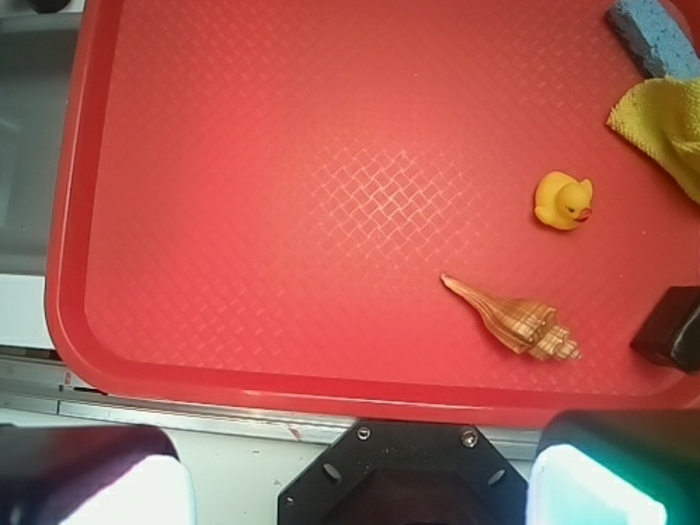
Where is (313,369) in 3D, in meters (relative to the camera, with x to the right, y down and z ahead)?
(-0.022, 0.065, 0.279)

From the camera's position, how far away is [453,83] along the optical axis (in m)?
0.298

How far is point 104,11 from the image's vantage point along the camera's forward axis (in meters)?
0.298

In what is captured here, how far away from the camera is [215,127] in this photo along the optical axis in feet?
0.978

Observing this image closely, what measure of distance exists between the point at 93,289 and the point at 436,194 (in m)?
0.225

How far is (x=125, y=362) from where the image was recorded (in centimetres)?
27.8

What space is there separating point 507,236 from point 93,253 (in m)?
0.261

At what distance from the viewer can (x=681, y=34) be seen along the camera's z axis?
0.284 m

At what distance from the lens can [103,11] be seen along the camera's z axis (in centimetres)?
29.8

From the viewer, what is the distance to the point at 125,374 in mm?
270

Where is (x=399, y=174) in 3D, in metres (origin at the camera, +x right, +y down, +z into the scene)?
(0.031, -0.055, 0.292)

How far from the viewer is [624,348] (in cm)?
27.6

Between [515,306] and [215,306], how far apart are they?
0.178 m

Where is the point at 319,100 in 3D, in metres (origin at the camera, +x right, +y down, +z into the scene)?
(-0.020, -0.103, 0.299)

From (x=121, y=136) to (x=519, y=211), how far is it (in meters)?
0.259

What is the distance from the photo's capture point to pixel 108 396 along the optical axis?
285 millimetres

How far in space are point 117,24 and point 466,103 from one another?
0.239 meters

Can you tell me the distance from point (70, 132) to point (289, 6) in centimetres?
16.3
